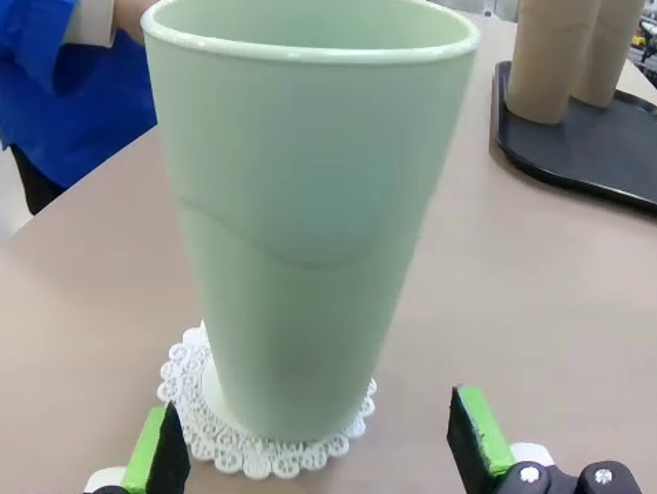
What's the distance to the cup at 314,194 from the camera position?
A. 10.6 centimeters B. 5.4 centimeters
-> A
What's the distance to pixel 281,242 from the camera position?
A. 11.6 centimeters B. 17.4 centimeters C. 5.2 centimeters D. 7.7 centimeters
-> A
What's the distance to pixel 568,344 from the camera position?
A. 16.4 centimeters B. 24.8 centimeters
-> B
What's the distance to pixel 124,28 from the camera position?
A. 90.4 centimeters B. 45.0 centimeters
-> B
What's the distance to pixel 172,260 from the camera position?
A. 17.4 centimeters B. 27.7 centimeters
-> B
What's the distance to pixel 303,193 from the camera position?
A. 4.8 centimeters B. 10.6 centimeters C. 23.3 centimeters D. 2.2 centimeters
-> B
